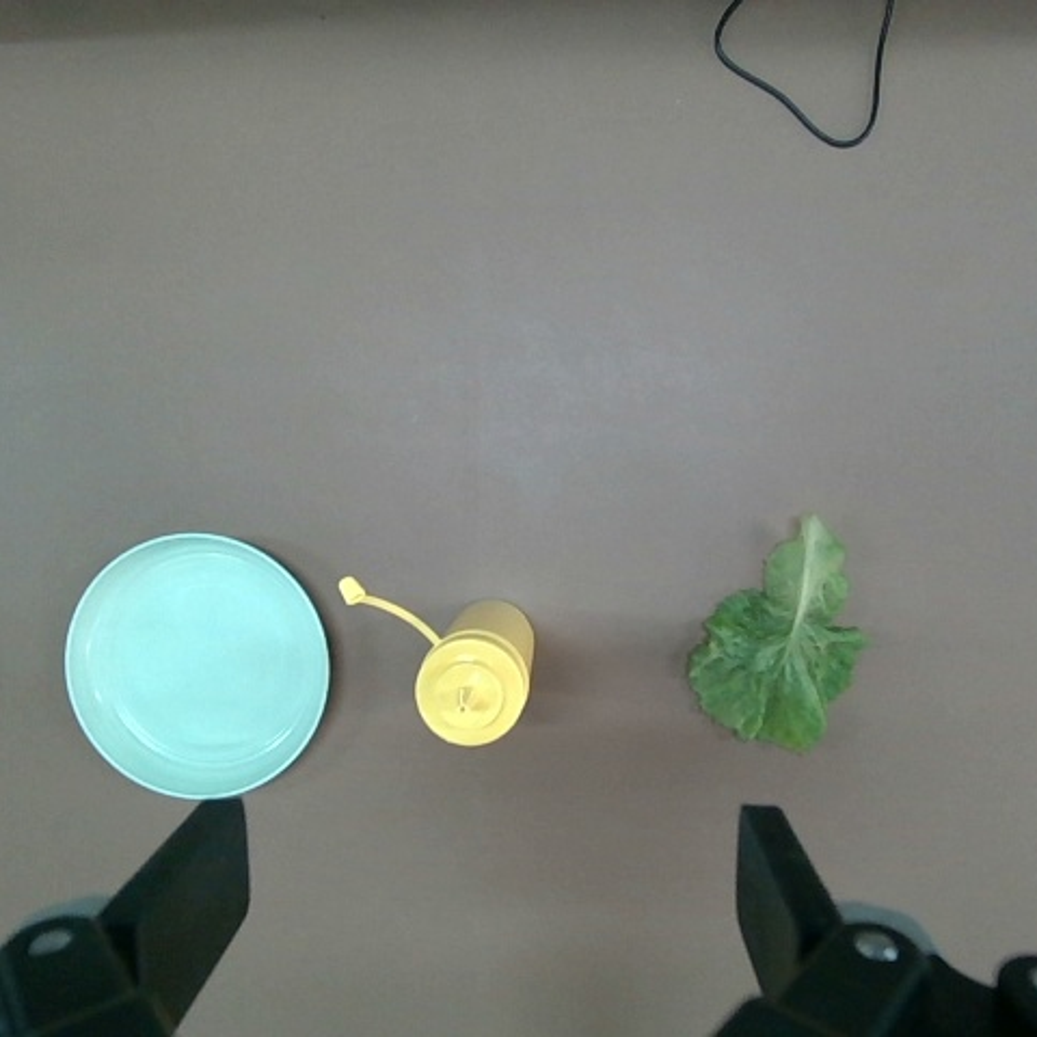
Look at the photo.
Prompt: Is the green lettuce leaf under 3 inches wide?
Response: nope

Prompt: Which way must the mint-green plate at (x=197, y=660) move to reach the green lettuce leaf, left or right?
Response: right

